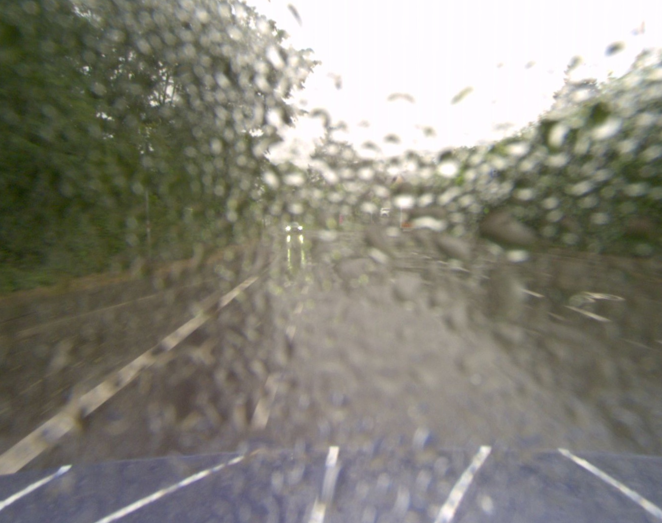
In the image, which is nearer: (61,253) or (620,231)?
(61,253)

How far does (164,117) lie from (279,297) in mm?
11122

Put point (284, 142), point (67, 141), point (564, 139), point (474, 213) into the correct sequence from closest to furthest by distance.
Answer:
point (67, 141) → point (564, 139) → point (284, 142) → point (474, 213)

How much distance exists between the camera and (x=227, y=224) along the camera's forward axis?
2267cm

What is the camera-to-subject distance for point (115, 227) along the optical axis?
11.5m

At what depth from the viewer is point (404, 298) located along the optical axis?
28.7 ft

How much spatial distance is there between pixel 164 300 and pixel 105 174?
4008mm

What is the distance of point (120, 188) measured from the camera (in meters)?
11.3

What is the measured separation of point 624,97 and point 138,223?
13.6m

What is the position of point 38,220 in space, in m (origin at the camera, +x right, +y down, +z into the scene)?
(-6.06, -0.87, 9.31)

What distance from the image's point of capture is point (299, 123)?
19213mm

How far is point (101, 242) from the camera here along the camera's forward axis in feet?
36.5

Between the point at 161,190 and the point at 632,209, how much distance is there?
43.0ft

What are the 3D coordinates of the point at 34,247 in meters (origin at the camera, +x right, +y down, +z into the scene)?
(-6.05, -0.30, 9.22)

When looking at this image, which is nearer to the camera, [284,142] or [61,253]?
[61,253]

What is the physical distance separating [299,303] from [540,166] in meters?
11.4

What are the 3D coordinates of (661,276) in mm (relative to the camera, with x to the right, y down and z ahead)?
(7190, 300, 9740)

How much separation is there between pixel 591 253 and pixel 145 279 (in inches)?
515

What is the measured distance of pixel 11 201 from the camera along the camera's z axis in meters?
8.92

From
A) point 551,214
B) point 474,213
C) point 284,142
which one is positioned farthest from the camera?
point 474,213

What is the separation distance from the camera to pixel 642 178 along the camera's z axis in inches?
412

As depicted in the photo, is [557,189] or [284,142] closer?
[557,189]

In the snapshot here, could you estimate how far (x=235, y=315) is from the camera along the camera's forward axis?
8010 mm
